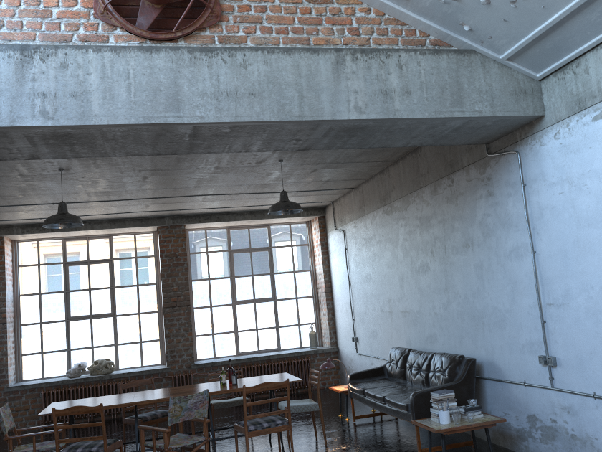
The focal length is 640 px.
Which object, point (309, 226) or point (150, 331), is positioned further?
point (309, 226)

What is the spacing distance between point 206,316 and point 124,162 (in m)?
6.33

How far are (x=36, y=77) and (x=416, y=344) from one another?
6590 millimetres

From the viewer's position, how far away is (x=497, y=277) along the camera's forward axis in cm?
714

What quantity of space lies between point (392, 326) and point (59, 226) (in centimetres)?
536

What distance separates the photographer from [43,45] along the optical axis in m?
5.11

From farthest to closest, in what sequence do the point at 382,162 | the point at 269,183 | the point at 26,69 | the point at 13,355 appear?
the point at 13,355 > the point at 269,183 > the point at 382,162 > the point at 26,69

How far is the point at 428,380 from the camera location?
8277 millimetres

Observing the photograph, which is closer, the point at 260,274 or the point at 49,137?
the point at 49,137

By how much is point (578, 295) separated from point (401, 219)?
4209mm

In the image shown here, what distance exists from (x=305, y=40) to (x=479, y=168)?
9.22 feet

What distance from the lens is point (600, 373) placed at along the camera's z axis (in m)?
5.56

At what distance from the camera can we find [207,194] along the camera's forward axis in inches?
442

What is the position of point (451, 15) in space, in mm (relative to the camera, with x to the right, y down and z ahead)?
(1360, -1897, 5638)

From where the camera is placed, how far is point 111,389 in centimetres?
1252

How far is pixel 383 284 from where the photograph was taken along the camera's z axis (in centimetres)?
1079

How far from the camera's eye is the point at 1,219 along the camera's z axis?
38.9ft

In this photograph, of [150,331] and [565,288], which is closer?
[565,288]

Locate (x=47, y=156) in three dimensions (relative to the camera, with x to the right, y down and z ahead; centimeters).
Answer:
(-234, -64, 597)

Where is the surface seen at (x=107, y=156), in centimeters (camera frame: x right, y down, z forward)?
(-185, -67, 613)

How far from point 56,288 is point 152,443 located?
7.17m

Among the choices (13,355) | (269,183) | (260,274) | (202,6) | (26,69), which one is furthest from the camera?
(260,274)

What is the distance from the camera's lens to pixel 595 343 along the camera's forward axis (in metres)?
5.59
